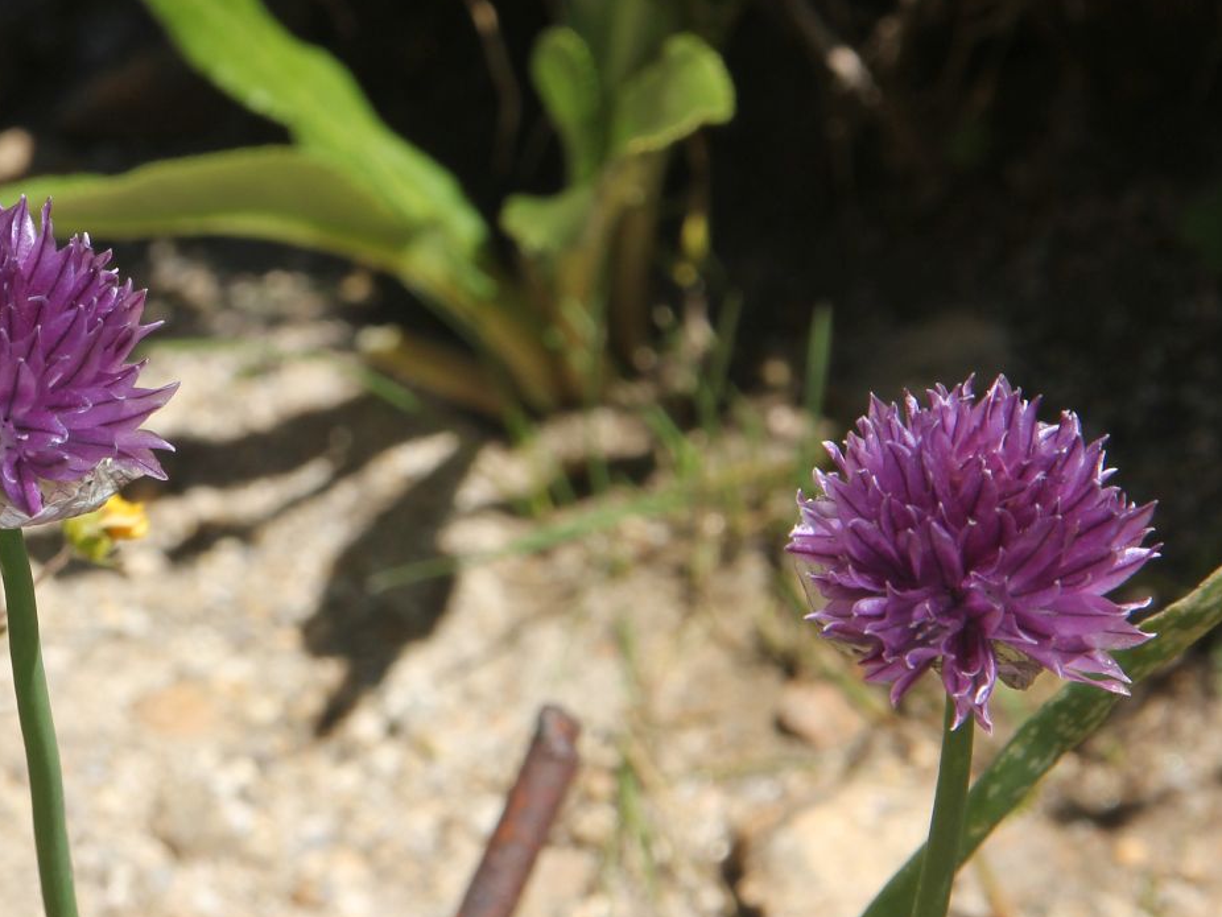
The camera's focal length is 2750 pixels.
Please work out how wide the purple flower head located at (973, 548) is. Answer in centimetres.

approximately 3.3 centimeters

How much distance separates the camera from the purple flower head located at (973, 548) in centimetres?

approximately 24.8 centimeters

